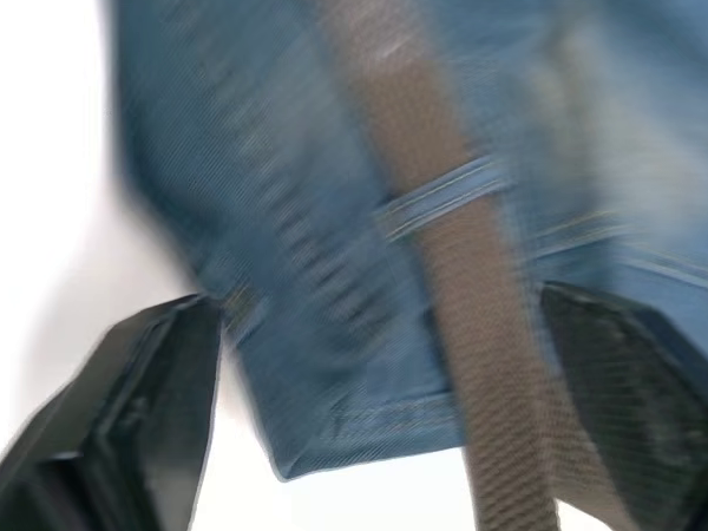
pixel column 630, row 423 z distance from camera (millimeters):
72
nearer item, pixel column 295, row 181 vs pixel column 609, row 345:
pixel column 609, row 345
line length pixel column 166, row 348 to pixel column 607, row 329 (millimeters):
72
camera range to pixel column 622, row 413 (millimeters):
74
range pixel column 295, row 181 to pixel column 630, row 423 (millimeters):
115
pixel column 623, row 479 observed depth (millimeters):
74
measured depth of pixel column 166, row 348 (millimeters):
73
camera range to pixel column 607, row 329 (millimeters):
78
